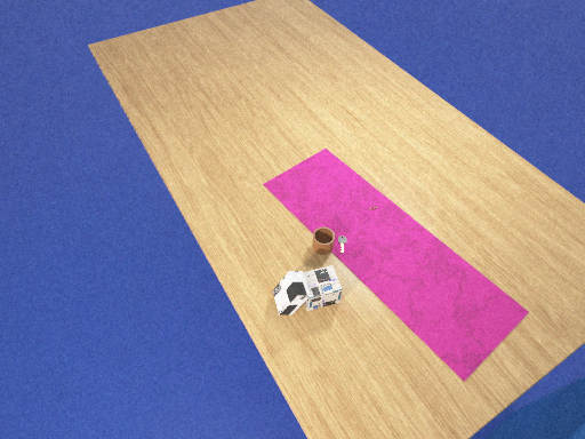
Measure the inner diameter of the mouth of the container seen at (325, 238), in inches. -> 1.5
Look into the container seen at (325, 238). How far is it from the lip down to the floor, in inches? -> 1.4
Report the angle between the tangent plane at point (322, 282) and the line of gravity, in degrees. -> 90
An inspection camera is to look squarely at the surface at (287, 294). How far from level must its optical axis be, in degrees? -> 29
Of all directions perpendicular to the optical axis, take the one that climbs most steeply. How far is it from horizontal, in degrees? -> 37
